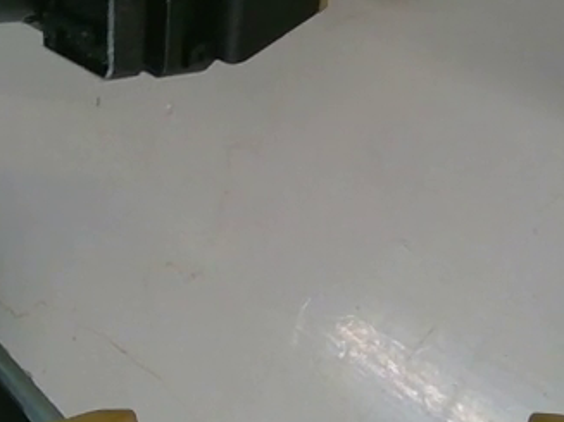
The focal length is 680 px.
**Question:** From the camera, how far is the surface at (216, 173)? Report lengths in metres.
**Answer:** 0.282 metres

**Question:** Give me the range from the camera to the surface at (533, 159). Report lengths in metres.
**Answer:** 0.202 metres

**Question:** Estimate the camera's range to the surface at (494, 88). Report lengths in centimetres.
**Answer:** 21.0 centimetres

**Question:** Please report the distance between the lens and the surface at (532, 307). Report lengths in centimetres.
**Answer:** 20.2 centimetres

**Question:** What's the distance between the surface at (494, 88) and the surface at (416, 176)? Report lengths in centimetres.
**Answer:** 3.8 centimetres

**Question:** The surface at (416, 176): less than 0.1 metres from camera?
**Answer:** No

